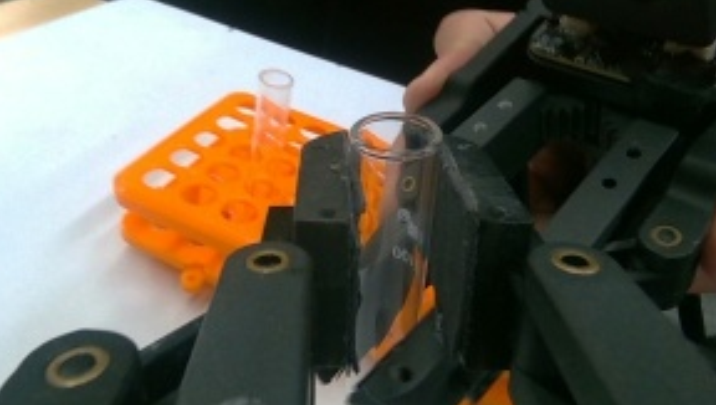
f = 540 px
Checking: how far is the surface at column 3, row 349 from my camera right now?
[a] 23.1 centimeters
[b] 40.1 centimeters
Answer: [a] 23.1 centimeters
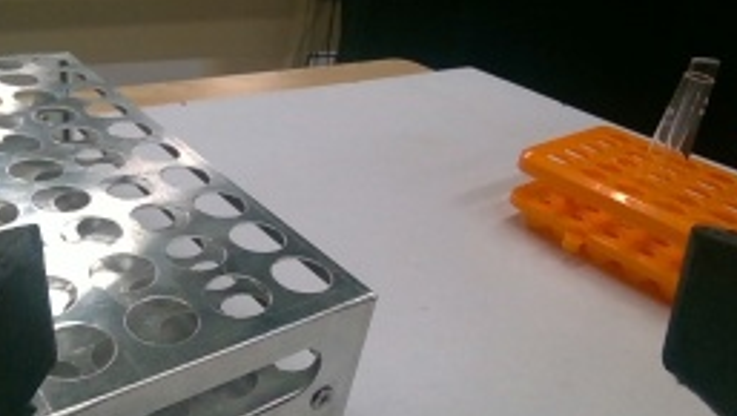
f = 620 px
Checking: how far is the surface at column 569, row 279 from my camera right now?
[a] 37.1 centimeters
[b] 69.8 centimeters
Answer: [a] 37.1 centimeters
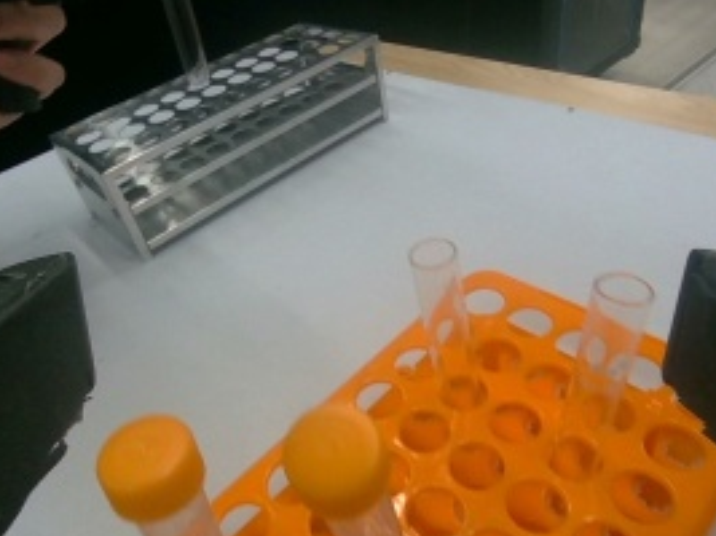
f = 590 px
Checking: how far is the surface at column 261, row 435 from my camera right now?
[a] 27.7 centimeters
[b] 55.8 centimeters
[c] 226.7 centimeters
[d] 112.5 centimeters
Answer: [a] 27.7 centimeters
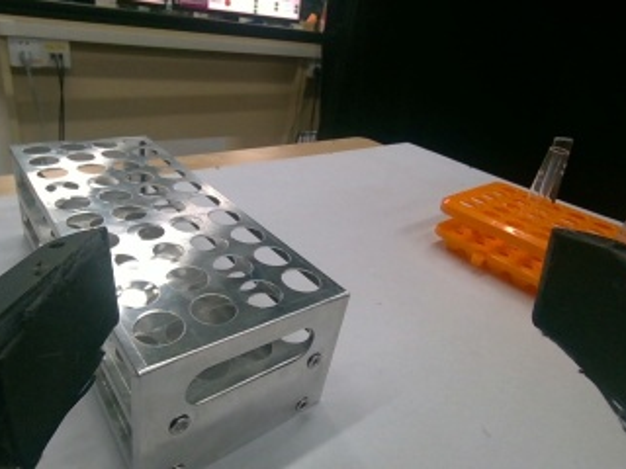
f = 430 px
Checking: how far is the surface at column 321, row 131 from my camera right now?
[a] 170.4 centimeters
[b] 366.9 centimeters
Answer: [a] 170.4 centimeters
